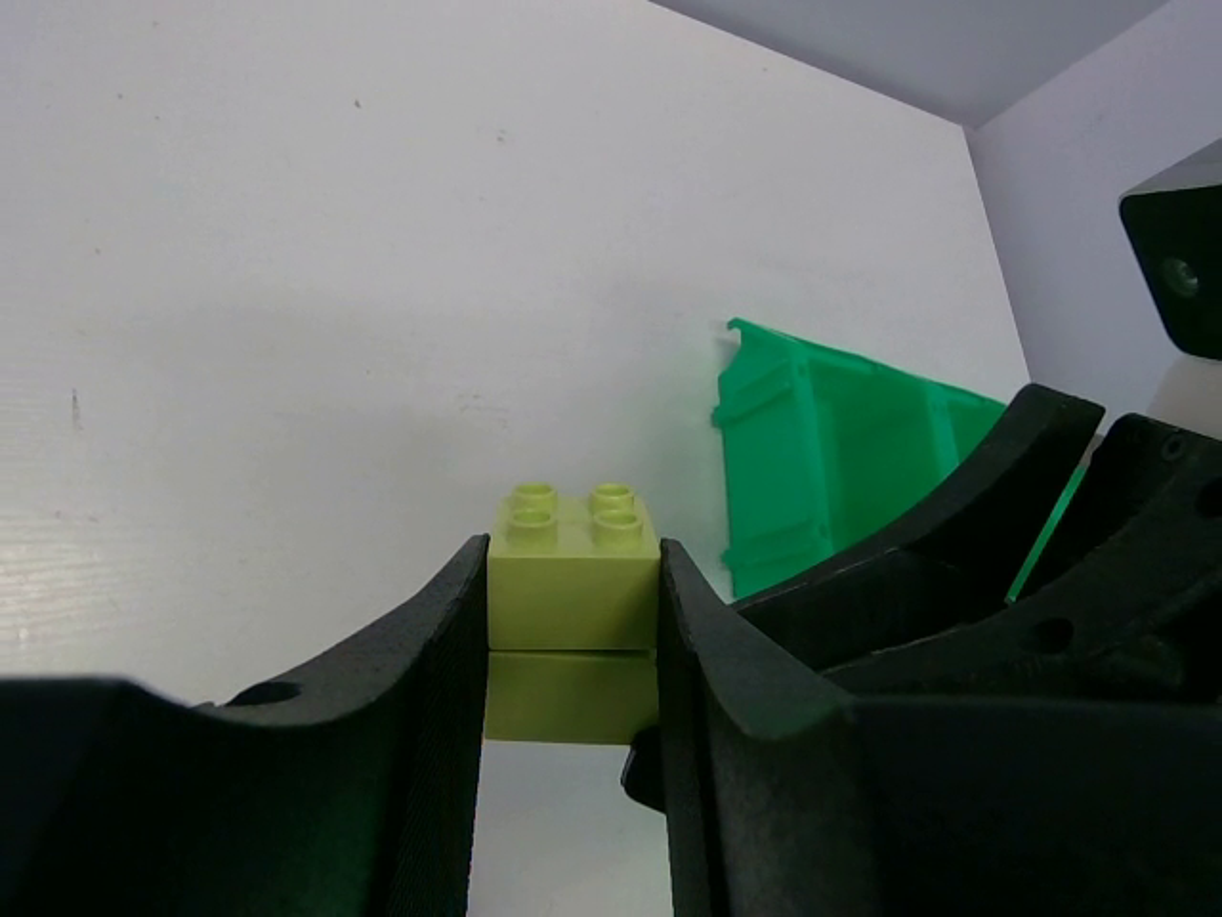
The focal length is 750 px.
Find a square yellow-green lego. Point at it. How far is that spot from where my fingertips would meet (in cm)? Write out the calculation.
Where the fingertips would meet: at (578, 552), depth ≈ 14.9 cm
Square yellow-green lego: at (575, 562), depth ≈ 13.2 cm
Forward = object depth − fingertip depth = 13.2 − 14.9 = -1.7 cm
Right of the fingertips ≈ 0.0 cm
Down from the fingertips ≈ 0.0 cm
Straight-line distance = √(forward² + right² + down²) = √((-1.7)² + 0.0² + 0.0²) = 1.7 cm
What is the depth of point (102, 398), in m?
0.294
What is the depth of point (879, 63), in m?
0.647
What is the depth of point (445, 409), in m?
0.371
